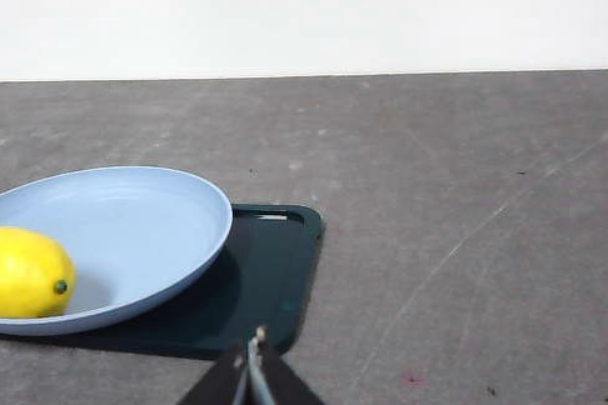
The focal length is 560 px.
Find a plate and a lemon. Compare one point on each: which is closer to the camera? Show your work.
Plate: at (139, 230), depth ≈ 41.2 cm
Lemon: at (11, 273), depth ≈ 30.1 cm
Compare the depths: 30.1 < 41.2
Answer: lemon
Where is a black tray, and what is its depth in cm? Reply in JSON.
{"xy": [257, 278], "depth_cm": 36.1}
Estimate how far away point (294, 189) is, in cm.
47.3
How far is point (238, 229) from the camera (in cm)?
41.6
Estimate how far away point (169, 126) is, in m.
0.62
